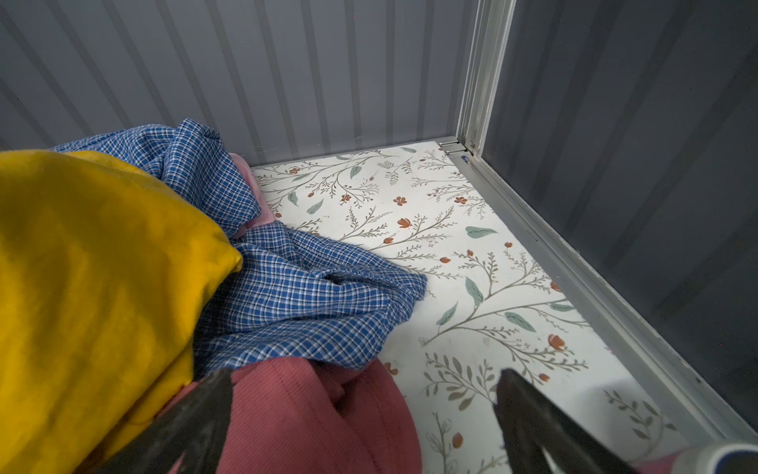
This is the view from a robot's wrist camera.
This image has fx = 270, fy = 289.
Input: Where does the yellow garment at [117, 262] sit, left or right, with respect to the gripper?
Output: Pretty sure it's left.
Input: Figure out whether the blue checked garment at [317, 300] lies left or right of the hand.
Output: Left!
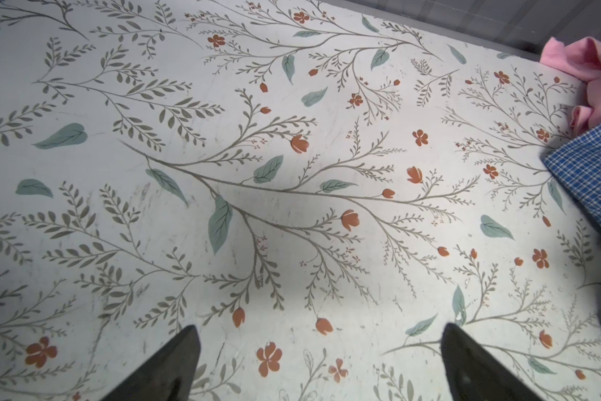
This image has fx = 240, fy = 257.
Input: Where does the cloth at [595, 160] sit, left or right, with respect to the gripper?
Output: Pretty sure it's right.
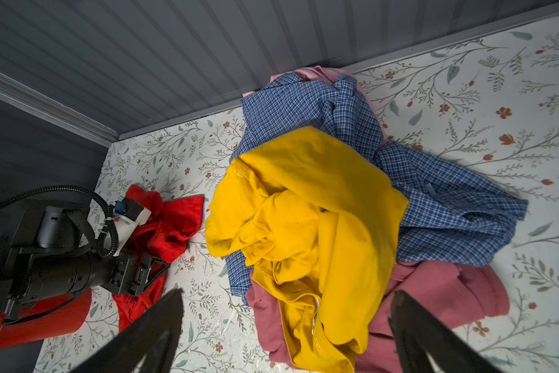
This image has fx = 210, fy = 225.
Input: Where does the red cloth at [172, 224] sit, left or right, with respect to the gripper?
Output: Pretty sure it's left.
